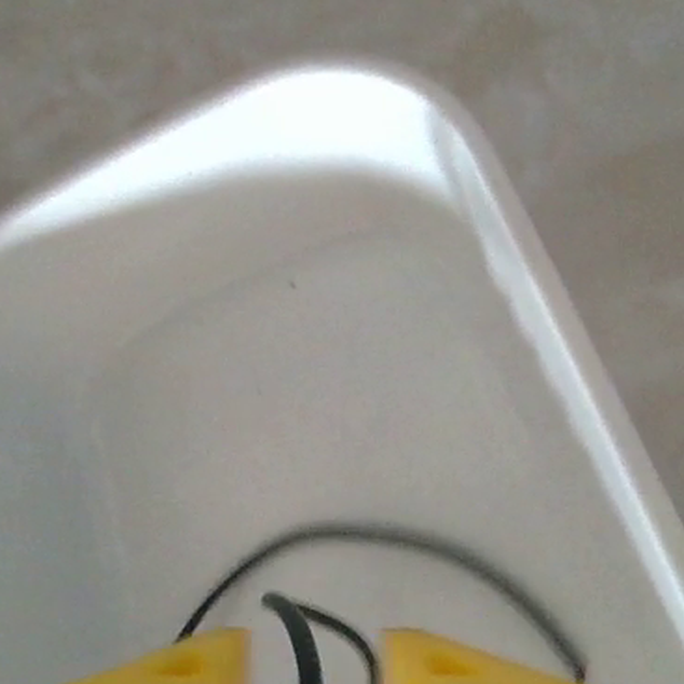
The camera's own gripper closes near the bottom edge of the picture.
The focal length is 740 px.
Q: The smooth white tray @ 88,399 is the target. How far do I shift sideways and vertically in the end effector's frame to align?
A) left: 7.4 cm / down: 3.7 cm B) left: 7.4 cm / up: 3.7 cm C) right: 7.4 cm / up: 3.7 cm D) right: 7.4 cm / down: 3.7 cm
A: A
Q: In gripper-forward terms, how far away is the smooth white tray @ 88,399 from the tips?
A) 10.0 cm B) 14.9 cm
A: B
